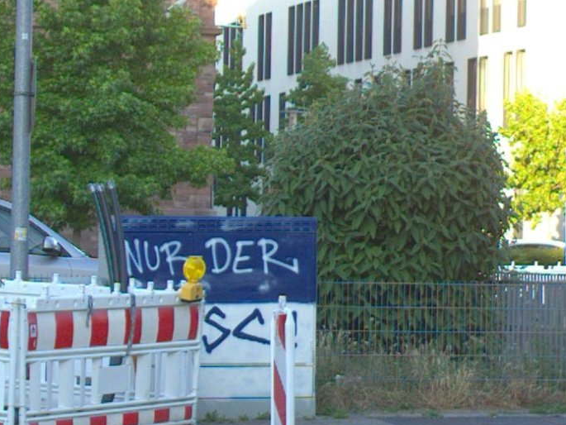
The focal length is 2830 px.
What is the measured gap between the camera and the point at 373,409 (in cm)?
2318

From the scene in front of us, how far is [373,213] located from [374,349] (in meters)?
1.23

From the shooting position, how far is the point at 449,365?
80.4 feet

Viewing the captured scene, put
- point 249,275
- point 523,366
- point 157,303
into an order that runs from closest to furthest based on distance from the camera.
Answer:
point 157,303, point 249,275, point 523,366

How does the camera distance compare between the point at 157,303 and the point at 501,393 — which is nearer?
the point at 157,303

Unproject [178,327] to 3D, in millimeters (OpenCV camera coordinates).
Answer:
(-747, 816, 20159)

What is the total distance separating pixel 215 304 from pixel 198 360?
419 millimetres

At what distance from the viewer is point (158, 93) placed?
50.9m

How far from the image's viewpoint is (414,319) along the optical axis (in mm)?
25580

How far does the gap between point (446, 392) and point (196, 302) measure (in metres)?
4.06

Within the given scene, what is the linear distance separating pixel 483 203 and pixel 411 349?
157 centimetres

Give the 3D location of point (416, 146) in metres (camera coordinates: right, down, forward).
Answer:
(1.20, -0.59, 25.46)

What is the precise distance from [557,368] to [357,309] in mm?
2040

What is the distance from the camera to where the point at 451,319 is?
25.7 m

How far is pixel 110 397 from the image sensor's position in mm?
21521

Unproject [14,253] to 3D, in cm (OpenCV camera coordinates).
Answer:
(-246, 37, 2595)

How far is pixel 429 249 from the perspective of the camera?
2542 cm

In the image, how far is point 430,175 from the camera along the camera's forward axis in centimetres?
2520

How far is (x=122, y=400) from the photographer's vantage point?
19.7 metres

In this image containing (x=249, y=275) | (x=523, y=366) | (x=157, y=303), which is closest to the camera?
(x=157, y=303)

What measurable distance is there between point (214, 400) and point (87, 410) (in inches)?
61.4
